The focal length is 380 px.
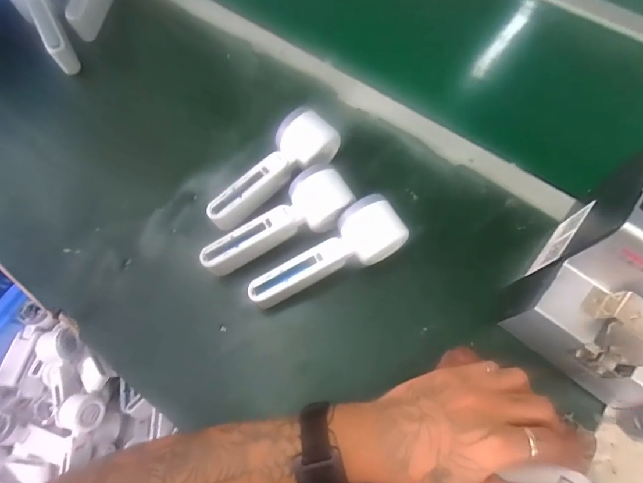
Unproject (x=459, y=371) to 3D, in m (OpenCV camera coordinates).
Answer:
(0.109, 0.103, 0.299)

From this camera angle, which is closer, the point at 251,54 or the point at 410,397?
the point at 410,397

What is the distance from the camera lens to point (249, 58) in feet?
1.62

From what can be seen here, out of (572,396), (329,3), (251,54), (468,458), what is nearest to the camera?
(468,458)

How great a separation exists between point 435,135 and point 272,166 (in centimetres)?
20.2

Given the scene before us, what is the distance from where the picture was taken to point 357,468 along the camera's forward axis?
0.883ft

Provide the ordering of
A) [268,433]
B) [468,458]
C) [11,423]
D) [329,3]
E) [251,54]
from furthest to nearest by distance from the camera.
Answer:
[329,3], [11,423], [251,54], [268,433], [468,458]

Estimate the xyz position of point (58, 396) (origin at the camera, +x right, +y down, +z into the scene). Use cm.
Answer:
(-44.2, 26.0, 63.4)

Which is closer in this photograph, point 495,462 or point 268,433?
point 495,462

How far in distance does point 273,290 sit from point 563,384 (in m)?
0.29

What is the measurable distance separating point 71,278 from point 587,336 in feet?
1.61

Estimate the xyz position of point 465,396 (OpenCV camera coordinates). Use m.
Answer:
(0.106, 0.113, 0.275)

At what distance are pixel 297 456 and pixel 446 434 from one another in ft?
0.35

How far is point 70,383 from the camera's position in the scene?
0.65 m

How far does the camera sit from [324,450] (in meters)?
0.27

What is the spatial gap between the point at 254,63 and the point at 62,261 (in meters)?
0.33

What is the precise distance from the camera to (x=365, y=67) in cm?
88.2

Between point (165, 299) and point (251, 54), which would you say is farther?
point (251, 54)

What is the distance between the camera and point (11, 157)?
1.495 ft

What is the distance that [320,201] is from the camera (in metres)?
0.38

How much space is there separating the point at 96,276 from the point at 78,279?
1.7 centimetres

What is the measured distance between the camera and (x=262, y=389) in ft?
1.20

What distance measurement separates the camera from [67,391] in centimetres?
65.2
